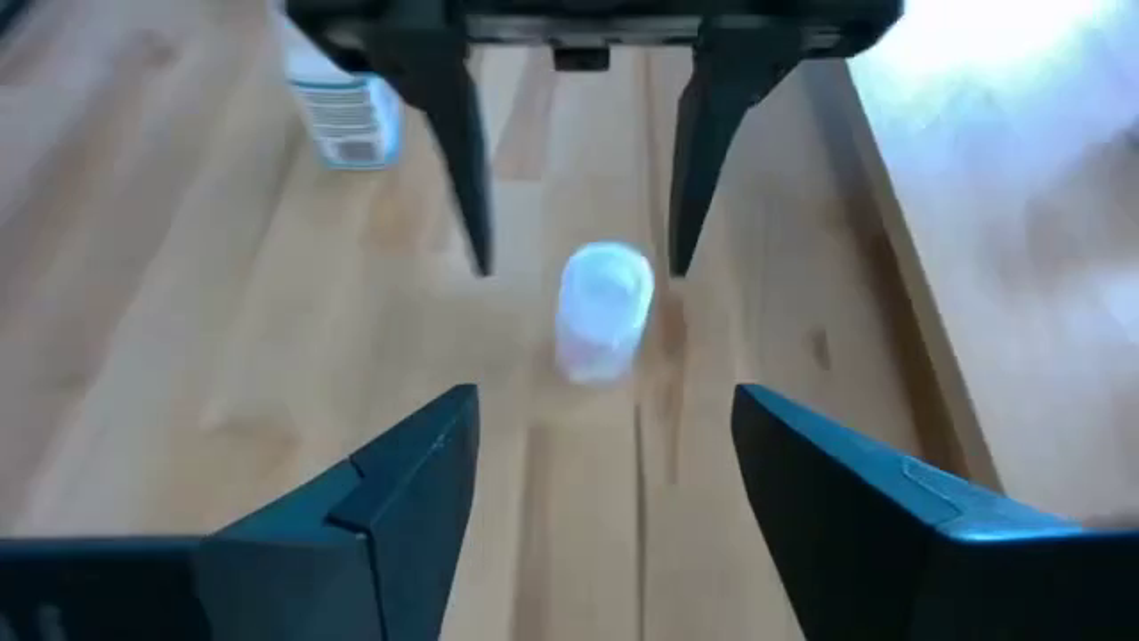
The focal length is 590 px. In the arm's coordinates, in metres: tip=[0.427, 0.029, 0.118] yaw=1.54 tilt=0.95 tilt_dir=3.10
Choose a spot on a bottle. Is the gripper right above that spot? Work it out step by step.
Bottle: pixel (604, 312)
Where the gripper would land: (593, 556)
Offset right in the picture ≈ 0.001 m
Offset up in the picture ≈ 0.062 m
Picture right, in the arm's axes = (cos(yaw), sin(yaw)) = (cos(1.54), sin(1.54)) = (0.031, 1.000)
Picture up, in the arm's axes = (-sin(yaw), cos(yaw)) = (-1.000, 0.031)
Move = offset right × picture right + offset up × picture up = 0.001 × (0.031, 1.000) + 0.062 × (-1.000, 0.031) = (-0.062, 0.003) m
Goal = tip + move = (0.427, 0.029) + (-0.062, 0.003) = (0.365, 0.032) m
Distance to move = √((-0.062)² + 0.003²) = 0.062 m
Lined up (within 0.02 m)? 0.062 ≥ 0.02, so no
